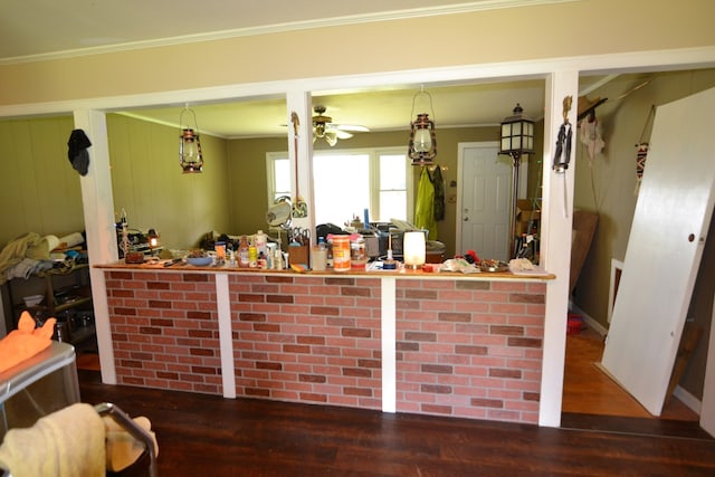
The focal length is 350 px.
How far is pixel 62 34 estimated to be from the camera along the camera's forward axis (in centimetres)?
214

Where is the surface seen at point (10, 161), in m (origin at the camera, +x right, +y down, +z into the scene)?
(-3.15, -0.70, 3.21)

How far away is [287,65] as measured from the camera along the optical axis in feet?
7.10

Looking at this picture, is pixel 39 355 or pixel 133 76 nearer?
pixel 39 355

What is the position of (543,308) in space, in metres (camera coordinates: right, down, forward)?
(1.06, 0.40, 2.01)

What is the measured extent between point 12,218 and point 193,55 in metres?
2.49

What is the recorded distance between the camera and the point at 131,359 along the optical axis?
259 centimetres

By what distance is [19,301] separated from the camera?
3.17 meters

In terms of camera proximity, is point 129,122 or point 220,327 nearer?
point 220,327

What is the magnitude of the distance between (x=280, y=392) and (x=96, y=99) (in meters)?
2.35

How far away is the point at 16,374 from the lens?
0.93 m

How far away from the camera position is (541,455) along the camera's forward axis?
1.87 metres

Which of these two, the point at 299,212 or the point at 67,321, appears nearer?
the point at 299,212

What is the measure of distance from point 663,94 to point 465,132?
310 centimetres

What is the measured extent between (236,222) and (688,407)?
6228mm

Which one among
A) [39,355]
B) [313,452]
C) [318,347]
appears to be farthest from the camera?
[318,347]

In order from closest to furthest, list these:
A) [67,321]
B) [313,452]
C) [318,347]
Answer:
1. [313,452]
2. [318,347]
3. [67,321]

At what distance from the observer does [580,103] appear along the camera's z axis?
133 inches

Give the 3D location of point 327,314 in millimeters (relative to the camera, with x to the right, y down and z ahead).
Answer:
(-187, 481, 2238)

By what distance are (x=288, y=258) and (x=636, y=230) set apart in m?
2.49

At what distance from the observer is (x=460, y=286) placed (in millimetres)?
2074

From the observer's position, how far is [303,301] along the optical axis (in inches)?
89.1

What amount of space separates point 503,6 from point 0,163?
4.22 m
